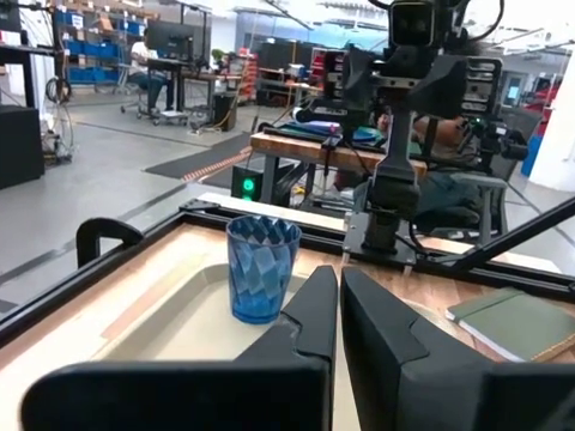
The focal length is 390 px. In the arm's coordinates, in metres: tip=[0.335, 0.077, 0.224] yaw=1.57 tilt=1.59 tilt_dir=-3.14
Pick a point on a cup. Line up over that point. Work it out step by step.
Cup: at (254, 293)
Where the gripper would land: below the picture
Error right in the picture ≈ -0.053 m
Error up in the picture ≈ 0.290 m
Picture right, in the arm's axes = (cos(yaw), sin(yaw)) = (cos(1.57), sin(1.57)) = (0.001, 1.000)
Picture up, in the arm's axes = (-sin(yaw), cos(yaw)) = (-1.000, 0.001)
Move = error right · picture right + error up · picture up = -0.053 · (0.001, 1.000) + 0.290 · (-1.000, 0.001) = (-0.290, -0.053) m
Target = tip + move = (0.335, 0.077) + (-0.290, -0.053) = (0.045, 0.024) m
Distance to move = √((-0.290)² + (-0.053)²) = 0.295 m
Lined up already (within 0.02 m)? 0.295 ≥ 0.02, so no
